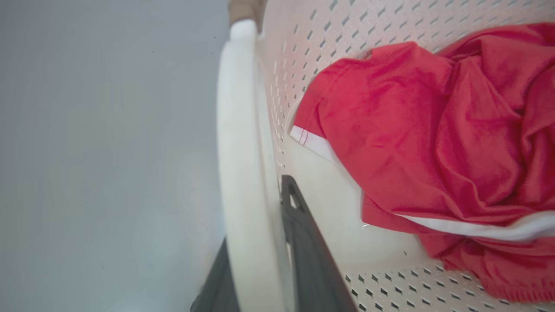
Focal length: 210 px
> Depth reading at the point at (138, 43) in cm? Reply in plain English.
The distance from the camera to the point at (138, 43) is 33.7 centimetres.
> Depth to the point at (87, 186), please. Give it in cm. Reply in plain English.
The depth of the point at (87, 186) is 32.7 centimetres.
> Distance from the point at (90, 268) to the point at (87, 186) in cm? Reply in plain English.
Between the point at (87, 186) and the point at (90, 268), the distance is 13.0 centimetres.
> Tell me the distance between the point at (105, 146) and the point at (99, 82). Give it in cm. Reply in plain English.
distance from the point at (105, 146) to the point at (99, 82) is roughly 10.8 centimetres
> How far back from the lens is the point at (87, 180) in cm? Reply in plain English.
In camera coordinates, the point at (87, 180) has a depth of 32.8 centimetres.
> Tell me the distance between the camera and the point at (90, 268). Give it in cm. Reply in plain English.
The point at (90, 268) appears at a camera distance of 31.7 centimetres.
> The point at (105, 146) closer than 70 centimetres to the lens? (yes/no)
yes
